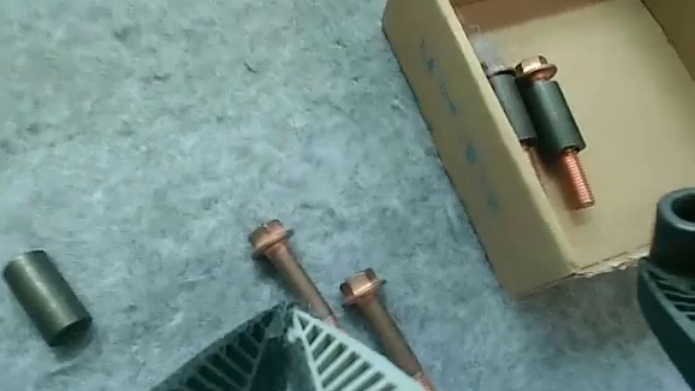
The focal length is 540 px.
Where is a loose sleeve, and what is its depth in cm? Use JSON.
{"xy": [47, 300], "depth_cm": 20.0}
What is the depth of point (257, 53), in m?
0.26
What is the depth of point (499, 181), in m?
0.21
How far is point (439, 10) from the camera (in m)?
0.22
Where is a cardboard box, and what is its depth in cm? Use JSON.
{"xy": [467, 157], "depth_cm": 22.9}
